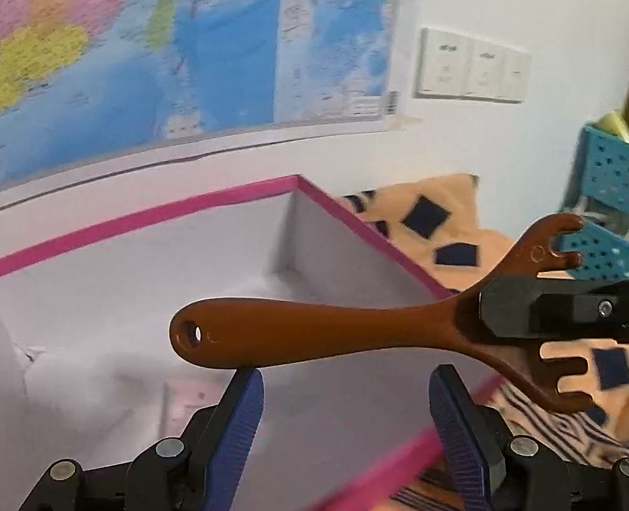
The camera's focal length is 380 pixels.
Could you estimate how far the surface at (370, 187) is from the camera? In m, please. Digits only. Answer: 0.450
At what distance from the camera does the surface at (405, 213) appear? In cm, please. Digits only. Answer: 45.4
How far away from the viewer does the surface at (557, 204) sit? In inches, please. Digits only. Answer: 30.7
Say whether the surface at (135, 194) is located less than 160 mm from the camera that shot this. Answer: no
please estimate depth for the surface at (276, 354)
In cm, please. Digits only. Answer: 11.1
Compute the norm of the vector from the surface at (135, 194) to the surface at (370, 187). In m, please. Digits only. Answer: 0.266
